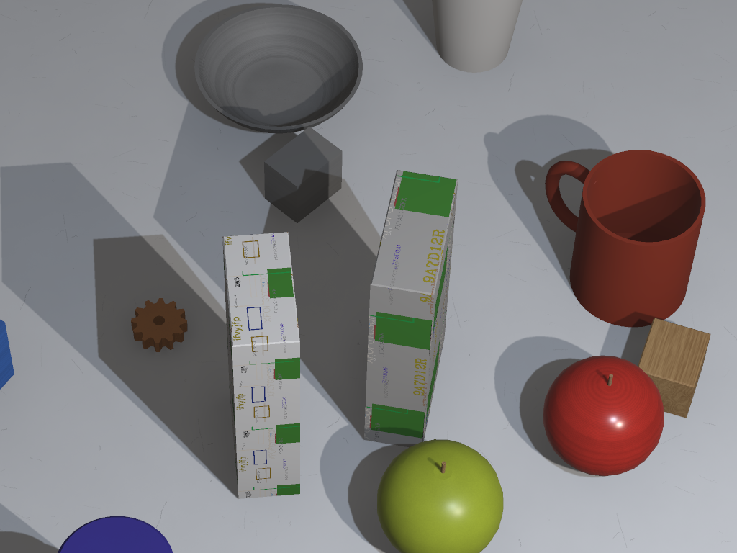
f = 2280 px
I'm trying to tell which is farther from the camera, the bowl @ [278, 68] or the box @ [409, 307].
the bowl
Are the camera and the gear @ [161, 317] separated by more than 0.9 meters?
yep
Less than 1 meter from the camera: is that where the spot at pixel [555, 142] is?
nope
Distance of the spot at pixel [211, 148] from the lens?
1.67 meters
